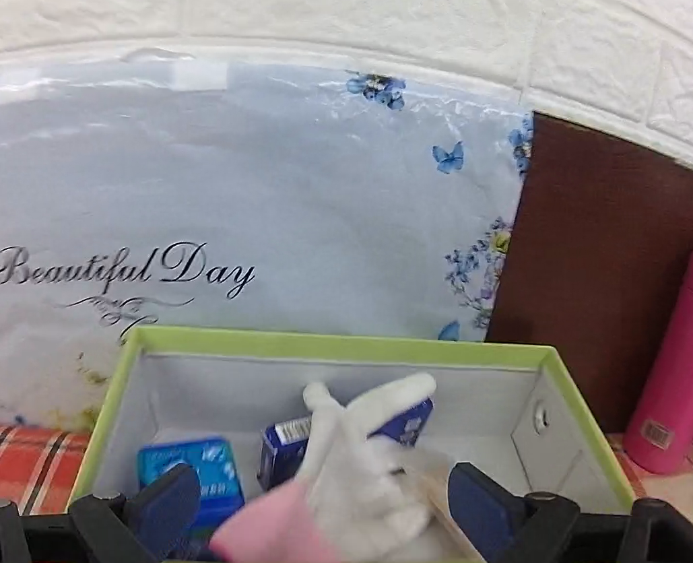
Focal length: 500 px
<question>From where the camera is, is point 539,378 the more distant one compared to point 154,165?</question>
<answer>Yes.</answer>
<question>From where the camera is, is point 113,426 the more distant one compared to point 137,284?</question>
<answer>No.</answer>
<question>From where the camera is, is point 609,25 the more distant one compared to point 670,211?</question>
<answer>No.</answer>
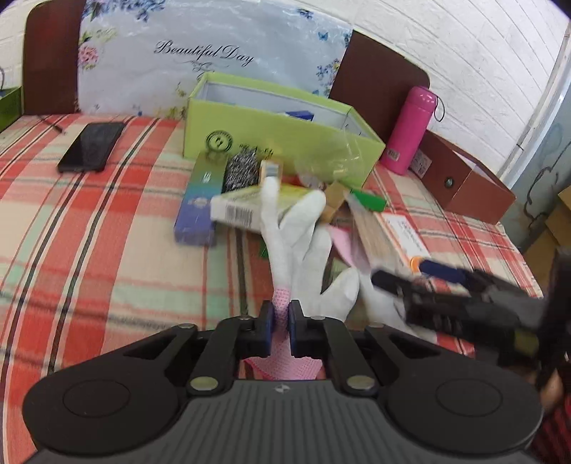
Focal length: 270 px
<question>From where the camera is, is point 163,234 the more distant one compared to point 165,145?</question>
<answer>No.</answer>
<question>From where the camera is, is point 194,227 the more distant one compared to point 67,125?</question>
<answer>No.</answer>
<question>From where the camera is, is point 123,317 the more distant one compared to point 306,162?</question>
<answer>No.</answer>
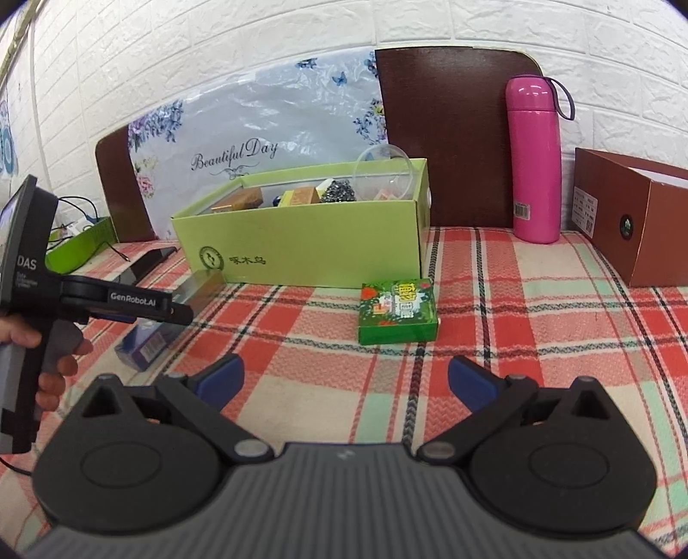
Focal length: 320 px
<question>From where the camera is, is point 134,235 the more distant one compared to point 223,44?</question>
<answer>Yes.</answer>
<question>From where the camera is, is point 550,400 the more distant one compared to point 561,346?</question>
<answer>No.</answer>
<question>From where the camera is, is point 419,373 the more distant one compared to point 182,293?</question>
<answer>No.</answer>
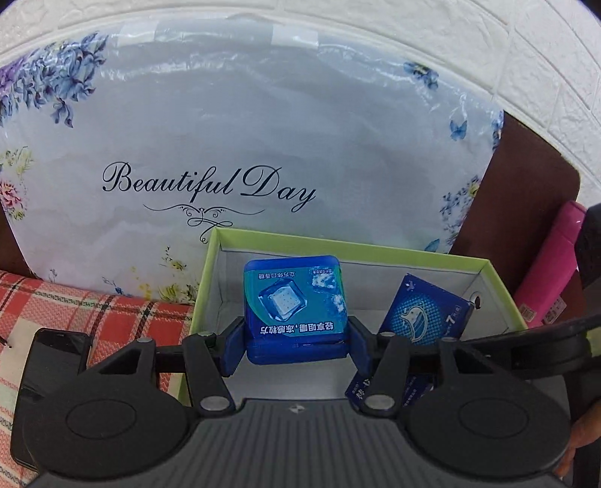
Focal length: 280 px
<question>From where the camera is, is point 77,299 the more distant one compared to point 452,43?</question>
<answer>Yes.</answer>
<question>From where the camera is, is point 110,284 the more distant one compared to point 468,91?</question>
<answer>Yes.</answer>
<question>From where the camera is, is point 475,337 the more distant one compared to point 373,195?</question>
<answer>Yes.</answer>
